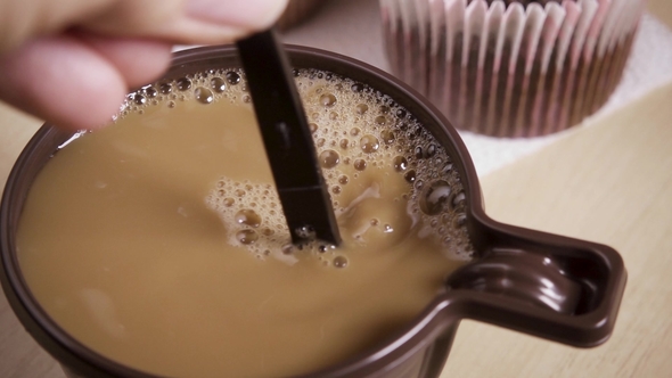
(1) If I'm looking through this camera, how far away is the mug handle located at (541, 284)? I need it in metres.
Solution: about 0.159 metres
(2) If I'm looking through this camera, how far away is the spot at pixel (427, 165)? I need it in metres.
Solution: about 0.196 metres
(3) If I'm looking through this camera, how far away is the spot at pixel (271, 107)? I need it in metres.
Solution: about 0.169 metres
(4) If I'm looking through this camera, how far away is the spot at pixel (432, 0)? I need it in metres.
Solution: about 0.216 metres
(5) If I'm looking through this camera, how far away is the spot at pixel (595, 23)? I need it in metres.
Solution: about 0.217 metres
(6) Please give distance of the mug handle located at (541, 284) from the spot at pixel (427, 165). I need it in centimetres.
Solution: about 4.4 centimetres
